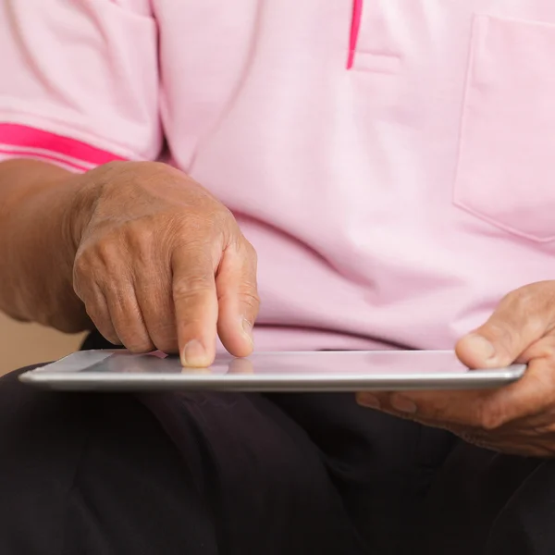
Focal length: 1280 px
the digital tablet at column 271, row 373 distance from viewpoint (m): 0.609
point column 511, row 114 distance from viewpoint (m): 0.914
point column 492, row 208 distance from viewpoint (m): 0.911
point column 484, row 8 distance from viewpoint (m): 0.901
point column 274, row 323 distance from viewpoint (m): 0.911
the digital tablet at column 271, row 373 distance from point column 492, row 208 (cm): 35.2
